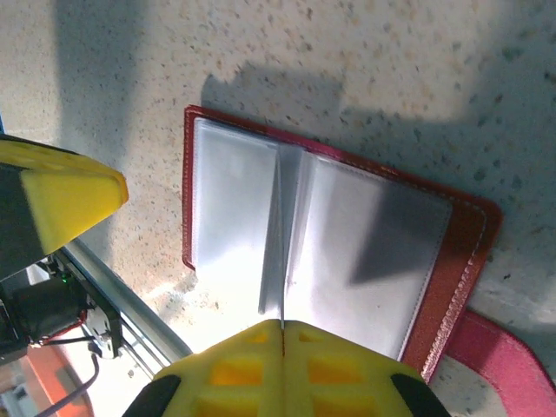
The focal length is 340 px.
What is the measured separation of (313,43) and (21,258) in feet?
0.476

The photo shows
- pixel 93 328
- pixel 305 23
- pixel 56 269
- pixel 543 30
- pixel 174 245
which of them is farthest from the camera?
pixel 56 269

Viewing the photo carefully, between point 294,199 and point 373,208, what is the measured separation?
0.114 feet

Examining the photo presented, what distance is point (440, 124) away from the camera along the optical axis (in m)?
0.109

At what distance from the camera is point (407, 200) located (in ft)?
0.387

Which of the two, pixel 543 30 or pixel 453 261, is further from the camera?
pixel 453 261

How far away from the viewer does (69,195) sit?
14.1cm

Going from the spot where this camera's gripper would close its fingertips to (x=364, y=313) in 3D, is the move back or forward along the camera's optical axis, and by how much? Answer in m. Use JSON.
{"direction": "forward", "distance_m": 0.046}

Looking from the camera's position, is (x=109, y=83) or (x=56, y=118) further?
(x=56, y=118)

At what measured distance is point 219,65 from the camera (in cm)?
16.9

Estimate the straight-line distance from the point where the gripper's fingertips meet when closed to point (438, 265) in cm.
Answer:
5.8

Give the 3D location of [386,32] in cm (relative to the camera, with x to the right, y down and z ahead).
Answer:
(3.6, -6.0, 11.3)

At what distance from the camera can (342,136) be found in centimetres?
13.4

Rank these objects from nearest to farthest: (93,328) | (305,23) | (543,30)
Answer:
(543,30), (305,23), (93,328)

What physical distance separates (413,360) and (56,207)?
0.154 m

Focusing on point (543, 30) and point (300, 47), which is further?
point (300, 47)

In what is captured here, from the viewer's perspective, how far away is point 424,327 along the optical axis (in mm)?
121

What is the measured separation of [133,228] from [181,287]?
7.2cm

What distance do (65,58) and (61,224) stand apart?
226 millimetres

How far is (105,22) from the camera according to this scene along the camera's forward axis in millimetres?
232

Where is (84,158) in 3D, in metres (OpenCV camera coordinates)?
(-0.100, -0.028, 0.174)

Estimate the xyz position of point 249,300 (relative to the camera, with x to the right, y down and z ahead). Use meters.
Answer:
(-0.016, 0.047, 0.183)

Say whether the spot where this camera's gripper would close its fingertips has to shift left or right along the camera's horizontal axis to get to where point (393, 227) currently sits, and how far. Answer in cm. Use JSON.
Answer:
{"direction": "right", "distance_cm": 4.0}

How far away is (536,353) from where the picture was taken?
0.107 m

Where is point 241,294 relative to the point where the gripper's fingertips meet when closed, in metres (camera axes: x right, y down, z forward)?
(-0.022, 0.010, 0.093)

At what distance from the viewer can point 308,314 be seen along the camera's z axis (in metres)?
0.160

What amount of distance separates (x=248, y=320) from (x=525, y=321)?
14.4 cm
